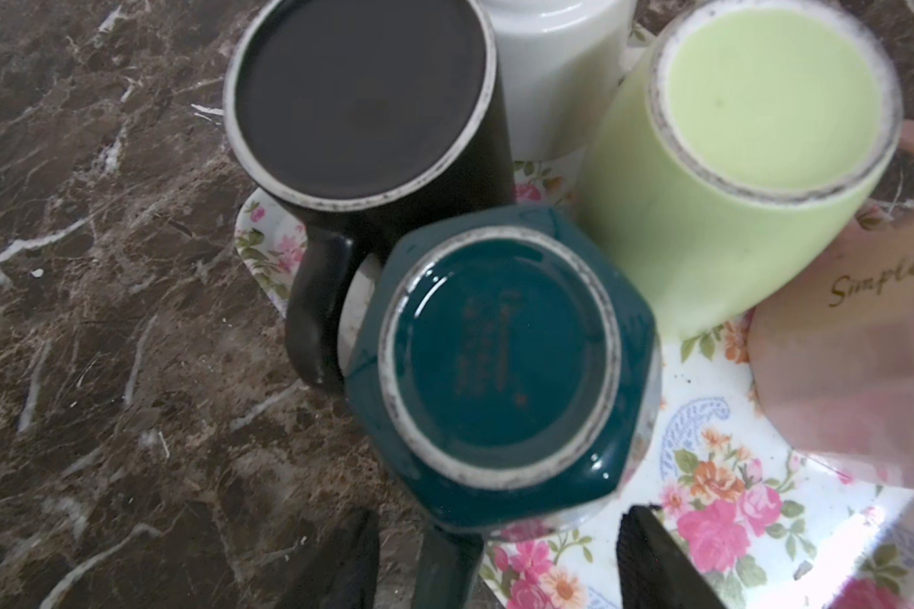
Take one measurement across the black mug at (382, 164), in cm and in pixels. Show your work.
Physical span ≈ 6.6 cm
Edge pixels: (270, 196), (506, 130)
Span in pixels = √((506 - 270)² + (196 - 130)²) = 245 px
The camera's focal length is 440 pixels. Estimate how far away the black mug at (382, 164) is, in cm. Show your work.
Distance = focal length × physical span / span in pixels = 440 × 6.6 / 245 = 11.9 cm
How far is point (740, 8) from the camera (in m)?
0.109
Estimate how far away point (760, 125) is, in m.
0.102
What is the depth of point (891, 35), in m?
0.224
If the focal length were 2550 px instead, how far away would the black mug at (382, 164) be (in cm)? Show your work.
Distance = focal length × physical span / span in pixels = 2550 × 6.6 / 245 = 68.7 cm
